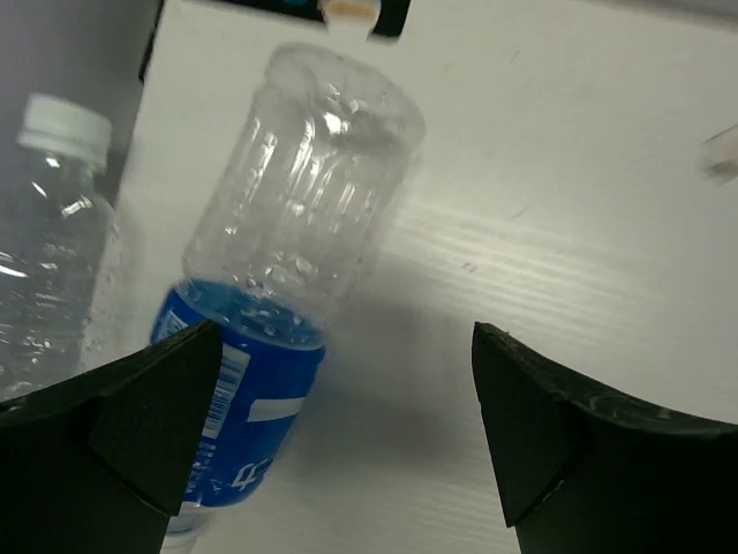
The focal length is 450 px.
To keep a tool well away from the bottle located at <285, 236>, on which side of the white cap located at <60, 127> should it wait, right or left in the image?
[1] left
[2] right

1

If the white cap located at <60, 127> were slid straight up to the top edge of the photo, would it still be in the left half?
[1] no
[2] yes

2

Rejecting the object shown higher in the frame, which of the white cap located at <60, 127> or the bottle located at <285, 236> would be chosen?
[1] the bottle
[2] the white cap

1

